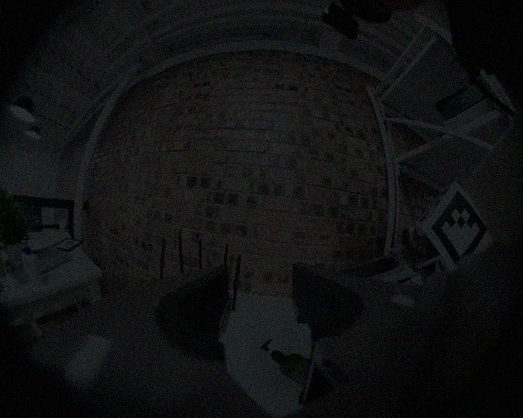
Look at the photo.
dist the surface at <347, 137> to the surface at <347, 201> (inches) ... 12.7
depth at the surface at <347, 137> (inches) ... 18.9
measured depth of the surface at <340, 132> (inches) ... 19.1
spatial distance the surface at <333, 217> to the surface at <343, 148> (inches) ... 13.0
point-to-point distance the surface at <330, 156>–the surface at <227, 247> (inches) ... 22.1
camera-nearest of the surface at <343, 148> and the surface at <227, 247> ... surface at <227, 247>
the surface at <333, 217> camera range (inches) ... 18.3
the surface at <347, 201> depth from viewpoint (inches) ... 18.3
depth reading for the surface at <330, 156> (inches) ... 18.9
